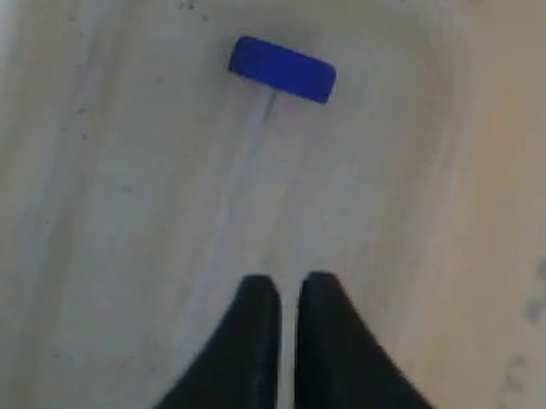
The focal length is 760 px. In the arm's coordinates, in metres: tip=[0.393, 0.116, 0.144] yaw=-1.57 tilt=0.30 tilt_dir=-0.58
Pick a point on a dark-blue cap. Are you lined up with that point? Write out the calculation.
Dark-blue cap: pixel (283, 70)
Spot straight below the gripper: (219, 178)
Offset right in the image ≈ 0.020 m
Offset up in the image ≈ 0.037 m
Image right, in the arm's axes = (cos(yaw), sin(yaw)) = (cos(-1.57), sin(-1.57)) = (0.001, -1.000)
Image up, in the arm's axes = (-sin(yaw), cos(yaw)) = (1.000, 0.001)
Move = offset right × image right + offset up × image up = 0.020 × (0.001, -1.000) + 0.037 × (1.000, 0.001) = (0.037, -0.020) m
New position = tip + move = (0.393, 0.116) + (0.037, -0.020) = (0.430, 0.096) m
Distance to move = √(0.037² + (-0.020)²) = 0.042 m
Lined up (within 0.02 m)? 0.042 ≥ 0.02, so no
